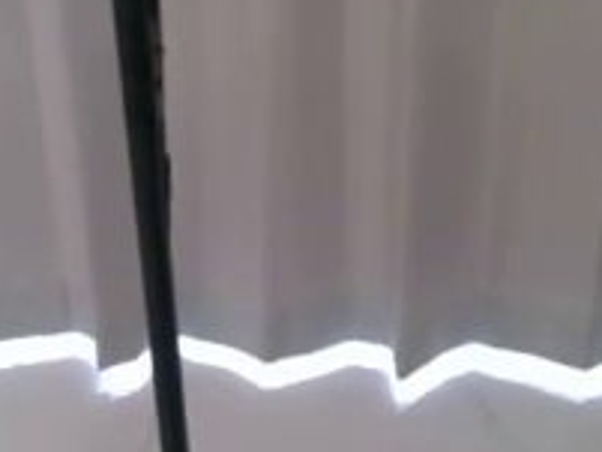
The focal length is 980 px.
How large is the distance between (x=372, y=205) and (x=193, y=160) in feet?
0.800

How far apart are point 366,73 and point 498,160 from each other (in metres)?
0.208

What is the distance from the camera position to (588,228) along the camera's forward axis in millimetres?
1293

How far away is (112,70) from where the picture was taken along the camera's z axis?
3.973 ft

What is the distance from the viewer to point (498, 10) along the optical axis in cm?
118.8

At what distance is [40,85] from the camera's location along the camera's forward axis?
1230 millimetres

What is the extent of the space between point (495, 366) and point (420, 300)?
136 millimetres

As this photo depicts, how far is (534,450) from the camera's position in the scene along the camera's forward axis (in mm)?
1199

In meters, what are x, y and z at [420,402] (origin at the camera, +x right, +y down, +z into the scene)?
(0.155, 0.231, 1.276)

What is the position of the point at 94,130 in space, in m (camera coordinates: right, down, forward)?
(-0.267, -0.123, 1.253)

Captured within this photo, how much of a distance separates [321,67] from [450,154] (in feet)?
0.655

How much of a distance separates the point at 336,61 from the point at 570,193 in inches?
13.54

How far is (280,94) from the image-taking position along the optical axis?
1.233 m

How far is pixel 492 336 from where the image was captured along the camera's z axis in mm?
1383

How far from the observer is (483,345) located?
138.5 centimetres

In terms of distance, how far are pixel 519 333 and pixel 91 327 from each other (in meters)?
0.594

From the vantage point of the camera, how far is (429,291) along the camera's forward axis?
1348mm

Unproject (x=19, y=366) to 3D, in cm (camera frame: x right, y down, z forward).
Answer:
(-39.2, 19.6, 132.7)
